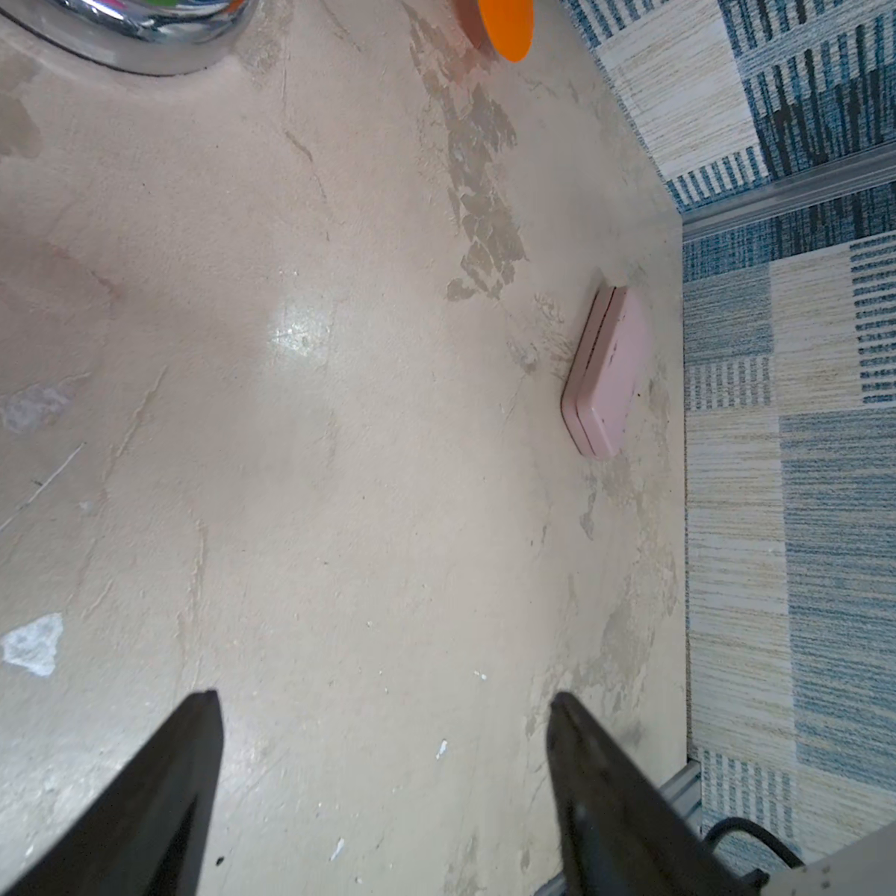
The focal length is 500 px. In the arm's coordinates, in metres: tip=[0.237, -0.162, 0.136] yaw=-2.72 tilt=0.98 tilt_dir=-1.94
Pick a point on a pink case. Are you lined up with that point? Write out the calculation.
Pink case: pixel (611, 359)
Spot straight below the gripper: (138, 627)
Offset right in the image: about 0.366 m
Offset up in the image: about 0.163 m
Image right, in the arm's axes = (cos(yaw), sin(yaw)) = (cos(-2.72), sin(-2.72)) = (-0.912, -0.409)
Image up, in the arm's axes = (-sin(yaw), cos(yaw)) = (0.409, -0.912)
Move = offset right * image right + offset up * image up = 0.366 * (-0.912, -0.409) + 0.163 * (0.409, -0.912) = (-0.267, -0.298) m
Goal = tip + move = (0.237, -0.162) + (-0.267, -0.298) = (-0.030, -0.460) m
Length of the move = sqrt((-0.267)^2 + (-0.298)^2) = 0.400 m
Lined up (within 0.02 m)? 0.400 >= 0.02, so no
